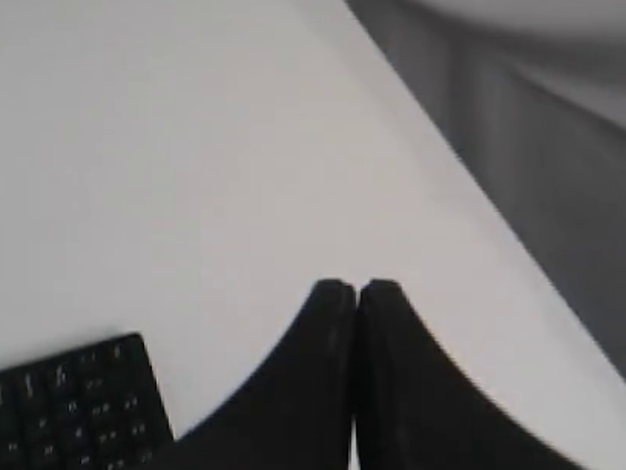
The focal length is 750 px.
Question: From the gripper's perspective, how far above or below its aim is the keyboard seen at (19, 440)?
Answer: down: 26.2cm

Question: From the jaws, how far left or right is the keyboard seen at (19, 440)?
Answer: left: 20.7cm

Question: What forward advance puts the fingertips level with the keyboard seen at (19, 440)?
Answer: 29.6cm

